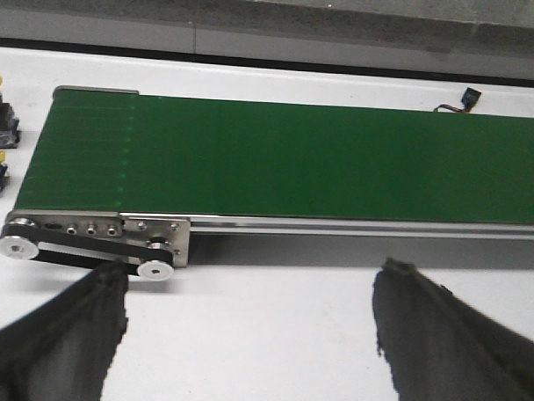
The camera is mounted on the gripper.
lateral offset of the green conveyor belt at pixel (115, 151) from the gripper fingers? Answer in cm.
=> left by 11.5 cm
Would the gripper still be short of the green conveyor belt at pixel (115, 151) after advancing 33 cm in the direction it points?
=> no
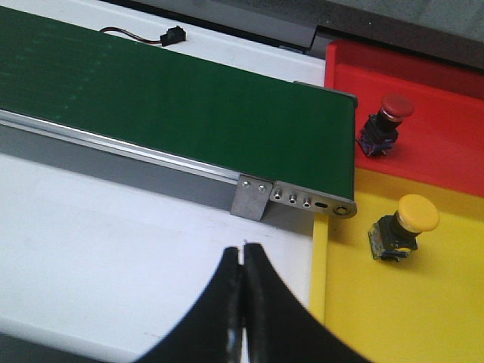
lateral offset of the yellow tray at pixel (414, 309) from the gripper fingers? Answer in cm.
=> right by 16.5 cm
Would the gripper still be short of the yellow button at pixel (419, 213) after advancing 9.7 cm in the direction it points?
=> yes
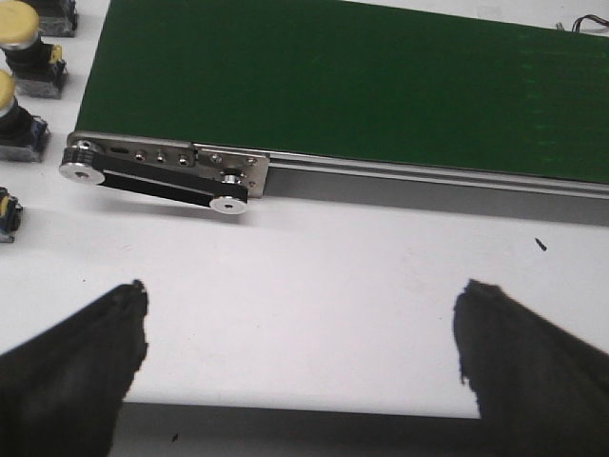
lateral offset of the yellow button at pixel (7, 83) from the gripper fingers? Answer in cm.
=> left by 19.2 cm
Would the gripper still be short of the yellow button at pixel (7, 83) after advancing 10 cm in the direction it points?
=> yes
